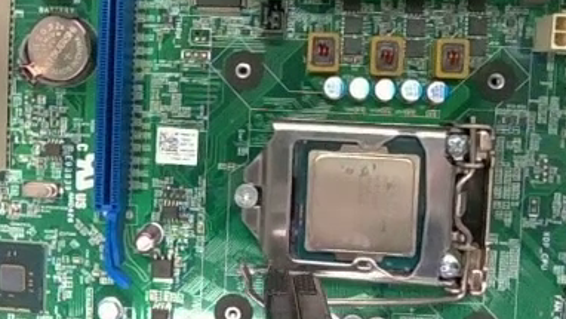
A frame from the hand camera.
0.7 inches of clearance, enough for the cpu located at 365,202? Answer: No
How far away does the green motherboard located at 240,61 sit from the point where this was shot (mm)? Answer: 181 millimetres
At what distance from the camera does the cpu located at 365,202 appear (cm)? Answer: 17.4 centimetres
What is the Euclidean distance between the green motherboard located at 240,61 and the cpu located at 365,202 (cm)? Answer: 5.7 centimetres
